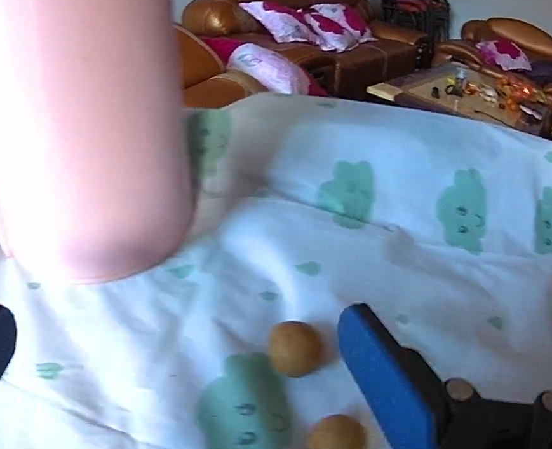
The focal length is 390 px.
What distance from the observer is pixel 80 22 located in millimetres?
138

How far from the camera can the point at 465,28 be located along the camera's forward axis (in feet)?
10.691

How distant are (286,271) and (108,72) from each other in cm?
14.4

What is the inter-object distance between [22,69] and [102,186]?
0.075 meters

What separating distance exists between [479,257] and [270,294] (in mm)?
163

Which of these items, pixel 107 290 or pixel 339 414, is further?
pixel 107 290

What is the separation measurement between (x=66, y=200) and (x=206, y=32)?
7.660ft

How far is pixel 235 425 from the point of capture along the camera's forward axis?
0.149m

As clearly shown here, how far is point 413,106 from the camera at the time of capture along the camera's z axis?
1519 millimetres

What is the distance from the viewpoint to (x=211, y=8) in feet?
7.050

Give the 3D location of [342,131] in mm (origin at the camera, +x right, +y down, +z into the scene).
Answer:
(52, -68, 285)

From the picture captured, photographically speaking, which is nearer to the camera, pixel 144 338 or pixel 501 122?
pixel 144 338

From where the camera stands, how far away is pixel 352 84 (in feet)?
7.518

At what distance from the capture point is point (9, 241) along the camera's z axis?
201 millimetres

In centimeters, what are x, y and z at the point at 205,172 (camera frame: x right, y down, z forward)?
(-5.4, -4.0, 29.5)

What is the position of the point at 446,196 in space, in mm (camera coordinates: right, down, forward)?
(132, -18, 278)

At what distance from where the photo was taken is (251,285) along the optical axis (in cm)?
21.9

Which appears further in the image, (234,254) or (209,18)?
(209,18)

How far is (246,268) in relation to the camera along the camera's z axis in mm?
230

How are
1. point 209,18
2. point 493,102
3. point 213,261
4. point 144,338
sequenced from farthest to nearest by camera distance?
1. point 209,18
2. point 493,102
3. point 213,261
4. point 144,338

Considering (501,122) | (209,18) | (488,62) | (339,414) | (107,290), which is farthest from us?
(488,62)

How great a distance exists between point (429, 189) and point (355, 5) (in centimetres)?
352.3

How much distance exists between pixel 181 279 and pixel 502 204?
249 millimetres
